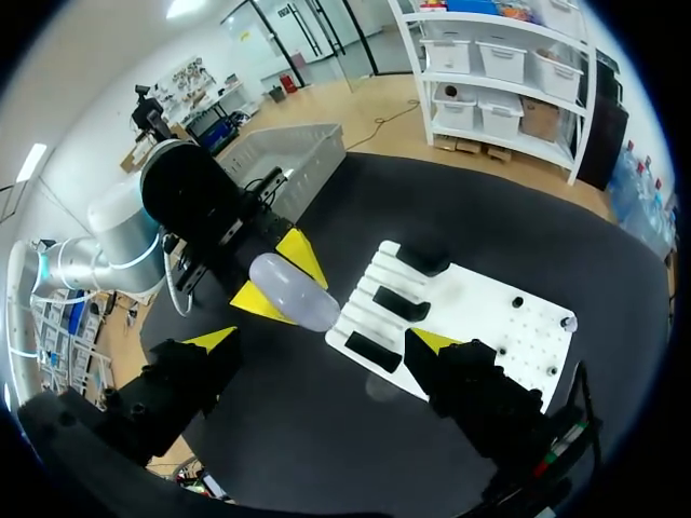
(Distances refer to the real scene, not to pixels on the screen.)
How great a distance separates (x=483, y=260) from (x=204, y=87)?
4618 millimetres

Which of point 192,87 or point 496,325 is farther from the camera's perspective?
point 192,87

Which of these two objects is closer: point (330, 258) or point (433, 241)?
point (433, 241)

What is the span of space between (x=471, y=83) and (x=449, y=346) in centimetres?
148.1

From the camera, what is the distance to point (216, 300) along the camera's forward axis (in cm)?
37.8

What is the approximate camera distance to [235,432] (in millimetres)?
238

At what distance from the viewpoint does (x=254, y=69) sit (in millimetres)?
3306

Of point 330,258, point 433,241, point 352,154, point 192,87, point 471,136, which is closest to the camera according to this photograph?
point 433,241

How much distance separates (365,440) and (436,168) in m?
0.42

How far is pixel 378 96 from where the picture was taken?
7.260 ft

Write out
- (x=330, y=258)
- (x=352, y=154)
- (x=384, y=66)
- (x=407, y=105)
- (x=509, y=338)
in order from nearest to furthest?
(x=509, y=338) → (x=330, y=258) → (x=352, y=154) → (x=407, y=105) → (x=384, y=66)

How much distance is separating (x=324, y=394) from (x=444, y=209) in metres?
0.30

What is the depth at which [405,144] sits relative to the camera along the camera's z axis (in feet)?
5.24

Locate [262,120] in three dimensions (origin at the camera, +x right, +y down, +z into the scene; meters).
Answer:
(-1.114, -2.135, 3.144)

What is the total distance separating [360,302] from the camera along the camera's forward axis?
277mm

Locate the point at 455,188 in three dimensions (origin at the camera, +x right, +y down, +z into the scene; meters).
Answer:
(0.196, -0.101, 0.315)

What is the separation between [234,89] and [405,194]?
455.3 cm

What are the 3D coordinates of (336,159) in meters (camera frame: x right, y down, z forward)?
(0.009, -0.188, 0.437)

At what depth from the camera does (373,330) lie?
25.3 cm

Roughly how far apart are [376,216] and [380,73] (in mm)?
3574

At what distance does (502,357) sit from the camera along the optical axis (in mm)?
174

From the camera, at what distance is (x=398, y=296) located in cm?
24.1

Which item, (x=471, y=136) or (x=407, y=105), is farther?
(x=407, y=105)
